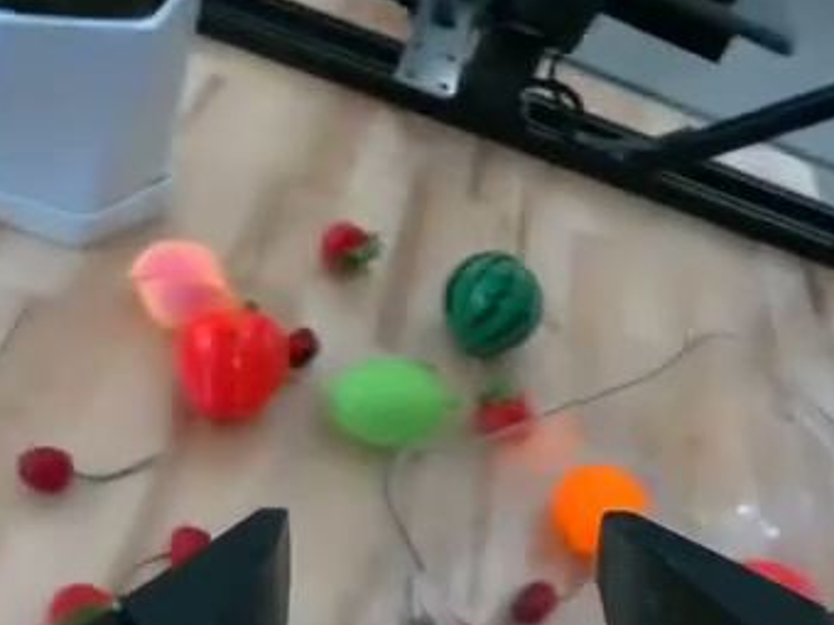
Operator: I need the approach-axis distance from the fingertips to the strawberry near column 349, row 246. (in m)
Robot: ~0.416 metres
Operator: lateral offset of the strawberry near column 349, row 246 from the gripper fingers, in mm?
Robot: left 28 millimetres
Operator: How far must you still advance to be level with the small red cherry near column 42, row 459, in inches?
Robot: ~9.2 inches
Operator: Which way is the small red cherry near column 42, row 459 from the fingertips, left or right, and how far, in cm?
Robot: left 16.1 centimetres
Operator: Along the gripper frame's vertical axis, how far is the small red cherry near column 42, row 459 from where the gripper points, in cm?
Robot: down 9.0 centimetres
